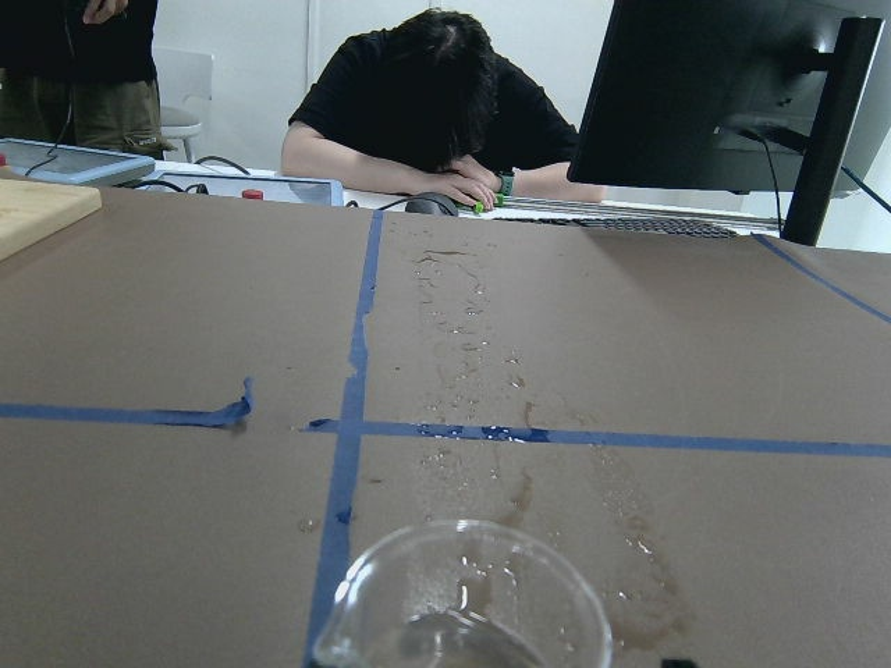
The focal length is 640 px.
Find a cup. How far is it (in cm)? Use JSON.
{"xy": [465, 592], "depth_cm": 20.2}
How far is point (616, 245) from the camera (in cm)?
61.4
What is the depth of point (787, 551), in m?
0.236
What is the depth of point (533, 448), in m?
0.280
